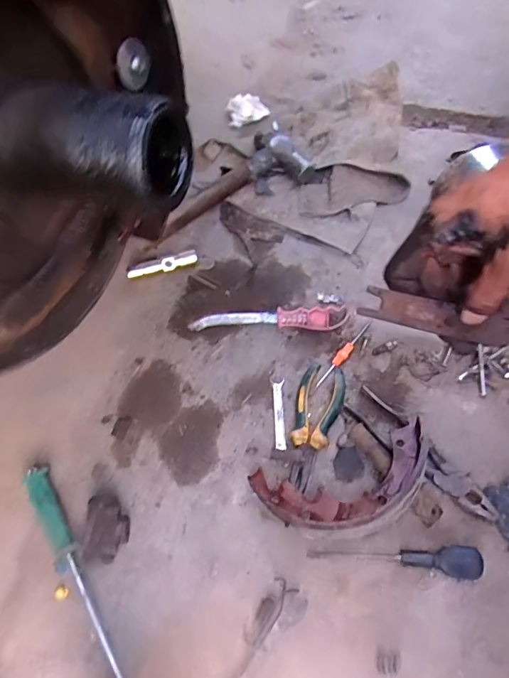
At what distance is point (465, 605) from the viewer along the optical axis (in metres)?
0.457

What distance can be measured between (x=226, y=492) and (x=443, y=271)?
344 millimetres

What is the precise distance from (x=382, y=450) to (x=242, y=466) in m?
0.164

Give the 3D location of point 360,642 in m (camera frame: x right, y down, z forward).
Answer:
(0.103, 0.297, 0.445)

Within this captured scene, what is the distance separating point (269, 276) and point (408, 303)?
36.6cm

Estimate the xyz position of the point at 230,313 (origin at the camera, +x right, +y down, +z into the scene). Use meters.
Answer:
(-0.032, -0.035, 0.617)

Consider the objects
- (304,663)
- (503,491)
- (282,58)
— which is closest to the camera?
(304,663)

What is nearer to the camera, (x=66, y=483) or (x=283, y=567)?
(x=283, y=567)

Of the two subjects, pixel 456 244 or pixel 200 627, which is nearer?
pixel 456 244

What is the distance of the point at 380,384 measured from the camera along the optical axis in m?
0.580

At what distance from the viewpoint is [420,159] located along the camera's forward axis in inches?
30.19

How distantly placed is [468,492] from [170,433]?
13.65 inches

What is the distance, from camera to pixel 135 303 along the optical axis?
0.646 meters

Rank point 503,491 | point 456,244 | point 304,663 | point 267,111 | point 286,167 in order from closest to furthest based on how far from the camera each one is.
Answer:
point 456,244, point 304,663, point 503,491, point 286,167, point 267,111

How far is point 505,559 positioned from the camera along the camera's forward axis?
47.4cm

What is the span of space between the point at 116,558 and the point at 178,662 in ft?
0.389

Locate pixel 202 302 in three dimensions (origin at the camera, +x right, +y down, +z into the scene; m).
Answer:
(-0.071, -0.050, 0.619)

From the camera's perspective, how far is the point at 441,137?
79.5cm

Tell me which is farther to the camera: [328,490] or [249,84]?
[249,84]

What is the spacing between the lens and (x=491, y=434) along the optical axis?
21.69 inches

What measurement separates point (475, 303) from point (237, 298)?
1.216ft

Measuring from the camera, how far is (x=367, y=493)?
0.515m

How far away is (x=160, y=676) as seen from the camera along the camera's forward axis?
43.6cm
